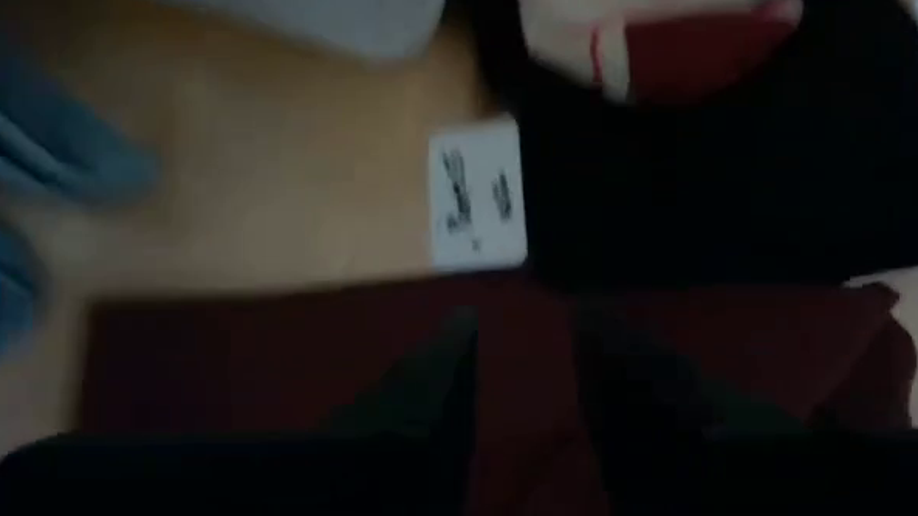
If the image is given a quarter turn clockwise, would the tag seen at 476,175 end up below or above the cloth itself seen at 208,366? below
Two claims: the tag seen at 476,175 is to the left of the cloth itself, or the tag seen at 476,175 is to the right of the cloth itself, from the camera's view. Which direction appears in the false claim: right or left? left
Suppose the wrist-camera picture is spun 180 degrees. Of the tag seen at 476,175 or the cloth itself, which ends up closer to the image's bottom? the tag
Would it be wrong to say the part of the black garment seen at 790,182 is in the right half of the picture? no
